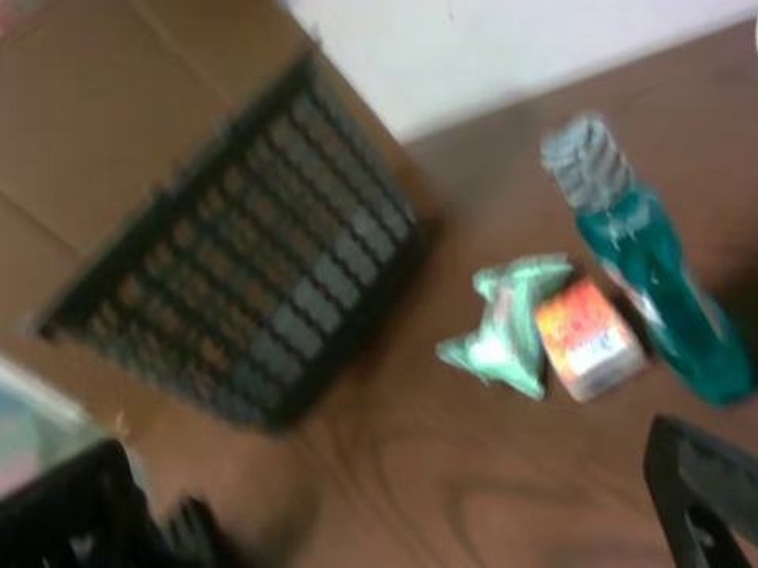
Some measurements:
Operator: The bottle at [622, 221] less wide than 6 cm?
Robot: Yep
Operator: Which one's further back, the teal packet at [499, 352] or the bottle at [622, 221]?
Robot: Ranking the teal packet at [499, 352] and the bottle at [622, 221] by depth, the farther comes out as the teal packet.
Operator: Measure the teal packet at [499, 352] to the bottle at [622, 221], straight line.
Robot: The distance separating the teal packet at [499, 352] and the bottle at [622, 221] is roughly 17.0 cm.
